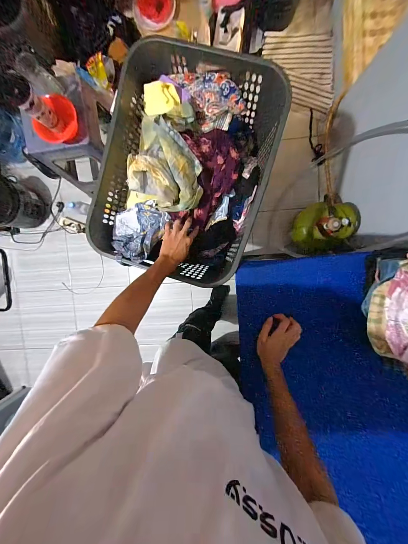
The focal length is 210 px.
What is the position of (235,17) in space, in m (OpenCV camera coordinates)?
(0.154, -1.239, 1.038)

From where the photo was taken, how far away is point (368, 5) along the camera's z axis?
1133 mm

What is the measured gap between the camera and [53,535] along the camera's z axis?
129 mm

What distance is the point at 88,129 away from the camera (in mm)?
861

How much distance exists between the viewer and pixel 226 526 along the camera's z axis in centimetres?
17.2

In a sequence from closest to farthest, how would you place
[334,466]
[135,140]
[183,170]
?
[183,170], [135,140], [334,466]

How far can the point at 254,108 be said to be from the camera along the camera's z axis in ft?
2.033

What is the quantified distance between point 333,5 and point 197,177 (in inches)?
57.54

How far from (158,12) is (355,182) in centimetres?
139.5

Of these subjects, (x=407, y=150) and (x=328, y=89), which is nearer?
(x=407, y=150)

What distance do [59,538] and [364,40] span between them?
2.048 metres

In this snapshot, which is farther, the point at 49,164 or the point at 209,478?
the point at 49,164

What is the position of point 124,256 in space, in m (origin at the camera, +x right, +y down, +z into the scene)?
(-0.217, -0.043, 0.579)

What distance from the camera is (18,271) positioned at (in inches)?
57.76

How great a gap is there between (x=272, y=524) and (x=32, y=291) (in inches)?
69.89

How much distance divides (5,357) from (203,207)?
5.752 ft

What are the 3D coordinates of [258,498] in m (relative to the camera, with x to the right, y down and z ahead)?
(0.055, 0.229, 0.216)

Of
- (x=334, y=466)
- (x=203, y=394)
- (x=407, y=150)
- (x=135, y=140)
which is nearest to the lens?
(x=203, y=394)

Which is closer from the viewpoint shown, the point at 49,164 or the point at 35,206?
the point at 49,164

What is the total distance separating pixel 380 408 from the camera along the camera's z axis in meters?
0.767

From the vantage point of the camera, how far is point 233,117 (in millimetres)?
627

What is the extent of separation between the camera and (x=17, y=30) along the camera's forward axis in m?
0.888

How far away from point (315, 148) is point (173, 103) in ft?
3.309
